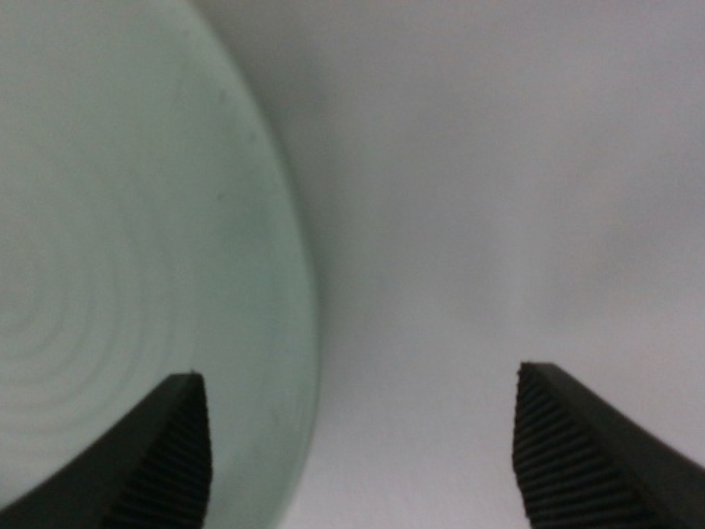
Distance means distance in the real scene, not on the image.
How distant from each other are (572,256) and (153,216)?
0.307 feet

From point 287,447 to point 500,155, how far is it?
81 mm

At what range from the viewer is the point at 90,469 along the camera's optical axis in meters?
0.087

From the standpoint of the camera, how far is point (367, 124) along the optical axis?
0.129m

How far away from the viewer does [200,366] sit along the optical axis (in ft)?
0.531

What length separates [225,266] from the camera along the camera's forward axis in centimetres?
15.3

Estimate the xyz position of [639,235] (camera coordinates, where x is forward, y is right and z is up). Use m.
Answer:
(0.120, 0.051, 0.005)

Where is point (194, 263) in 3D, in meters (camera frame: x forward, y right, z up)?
(0.155, -0.037, 0.000)

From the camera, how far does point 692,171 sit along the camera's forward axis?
11.6cm

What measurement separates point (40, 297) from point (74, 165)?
37 mm

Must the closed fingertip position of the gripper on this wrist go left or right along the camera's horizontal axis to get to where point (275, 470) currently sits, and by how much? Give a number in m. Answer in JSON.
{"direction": "left", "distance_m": 0.021}

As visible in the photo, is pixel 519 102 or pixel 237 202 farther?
pixel 237 202

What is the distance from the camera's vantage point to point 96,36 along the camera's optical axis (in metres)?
0.148

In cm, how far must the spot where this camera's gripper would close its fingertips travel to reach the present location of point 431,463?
2.9

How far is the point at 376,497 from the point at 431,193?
0.227 ft

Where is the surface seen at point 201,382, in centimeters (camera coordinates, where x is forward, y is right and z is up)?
(14.4, -3.3, -2.6)

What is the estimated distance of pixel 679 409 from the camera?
12.5 centimetres

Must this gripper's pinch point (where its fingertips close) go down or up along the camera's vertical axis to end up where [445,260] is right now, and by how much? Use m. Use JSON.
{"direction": "up", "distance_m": 0.033}

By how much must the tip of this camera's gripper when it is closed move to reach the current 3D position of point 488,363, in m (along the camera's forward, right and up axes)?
(0.015, 0.024, 0.013)

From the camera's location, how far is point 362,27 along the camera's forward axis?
0.125 m

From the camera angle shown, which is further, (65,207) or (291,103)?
(65,207)

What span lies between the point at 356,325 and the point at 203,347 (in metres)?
0.043

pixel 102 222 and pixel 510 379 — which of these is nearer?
pixel 510 379

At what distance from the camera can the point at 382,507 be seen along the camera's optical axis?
0.487ft

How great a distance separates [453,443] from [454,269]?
37mm
